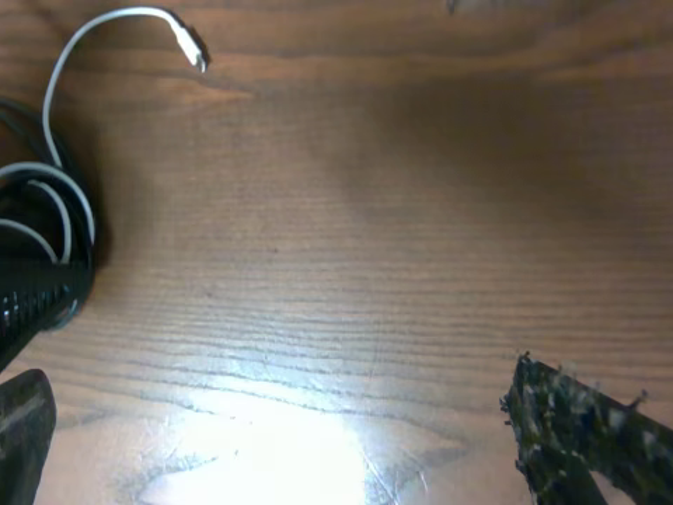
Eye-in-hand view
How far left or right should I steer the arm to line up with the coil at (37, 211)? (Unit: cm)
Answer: From here, 13.6 centimeters left.
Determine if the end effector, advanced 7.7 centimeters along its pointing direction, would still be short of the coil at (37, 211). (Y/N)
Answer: Y
